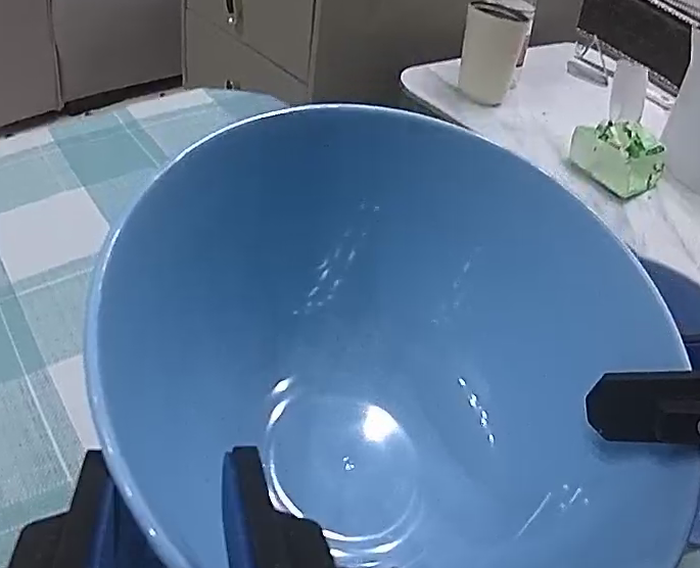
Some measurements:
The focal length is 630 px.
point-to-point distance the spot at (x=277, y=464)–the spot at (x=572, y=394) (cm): 9.8
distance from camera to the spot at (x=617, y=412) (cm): 16.4
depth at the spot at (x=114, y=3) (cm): 117.9
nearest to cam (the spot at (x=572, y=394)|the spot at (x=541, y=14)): spot at (x=572, y=394)
